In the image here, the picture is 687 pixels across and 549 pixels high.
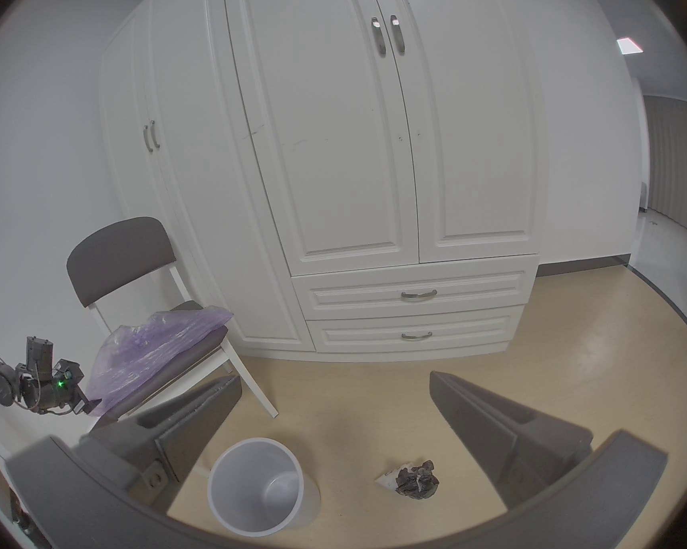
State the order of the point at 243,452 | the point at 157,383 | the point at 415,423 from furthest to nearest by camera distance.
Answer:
the point at 415,423, the point at 243,452, the point at 157,383

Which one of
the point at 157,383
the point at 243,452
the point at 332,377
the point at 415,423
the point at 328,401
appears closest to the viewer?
the point at 157,383

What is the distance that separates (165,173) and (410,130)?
2.584 feet

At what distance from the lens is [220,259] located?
26.41 inches

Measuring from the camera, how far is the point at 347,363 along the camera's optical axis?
0.849 metres

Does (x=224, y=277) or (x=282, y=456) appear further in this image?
(x=224, y=277)

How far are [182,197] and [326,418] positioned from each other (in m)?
0.923

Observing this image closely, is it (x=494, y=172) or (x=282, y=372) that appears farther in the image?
(x=282, y=372)

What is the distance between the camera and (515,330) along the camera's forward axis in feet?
2.125

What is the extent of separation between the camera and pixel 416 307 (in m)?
0.646

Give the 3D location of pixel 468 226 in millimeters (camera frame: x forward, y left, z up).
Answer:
(510, -341, 130)

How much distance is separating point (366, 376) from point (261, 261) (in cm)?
59.4

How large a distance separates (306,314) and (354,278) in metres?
0.235

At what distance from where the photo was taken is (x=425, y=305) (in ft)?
2.093

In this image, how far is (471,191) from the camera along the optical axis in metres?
0.466

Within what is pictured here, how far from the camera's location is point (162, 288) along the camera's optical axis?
2.652 ft

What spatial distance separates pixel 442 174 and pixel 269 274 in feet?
1.947

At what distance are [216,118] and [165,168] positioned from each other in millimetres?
282

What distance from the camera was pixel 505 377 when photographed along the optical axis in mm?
620

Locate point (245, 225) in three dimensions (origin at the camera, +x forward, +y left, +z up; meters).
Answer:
(0.595, 0.305, 0.153)

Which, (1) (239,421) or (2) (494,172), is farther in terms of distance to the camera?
(1) (239,421)

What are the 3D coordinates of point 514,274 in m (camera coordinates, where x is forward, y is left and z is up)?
(0.543, -0.534, 0.001)

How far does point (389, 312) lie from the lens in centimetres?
67.1
